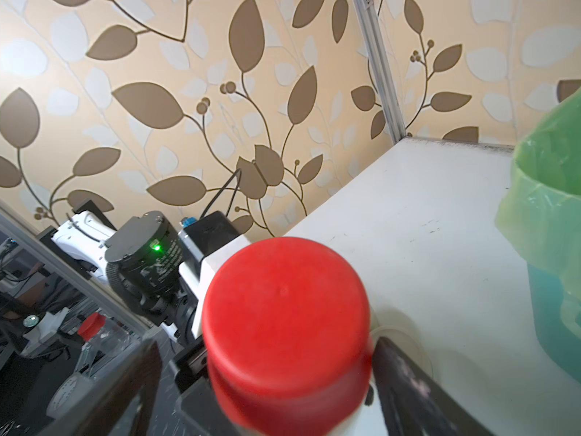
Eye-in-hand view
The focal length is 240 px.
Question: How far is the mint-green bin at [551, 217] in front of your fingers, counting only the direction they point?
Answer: 8.5 cm.

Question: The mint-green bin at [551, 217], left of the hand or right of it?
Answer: Right, judging by the image.

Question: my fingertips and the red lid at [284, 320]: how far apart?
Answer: About 1.8 cm from the red lid at [284, 320].

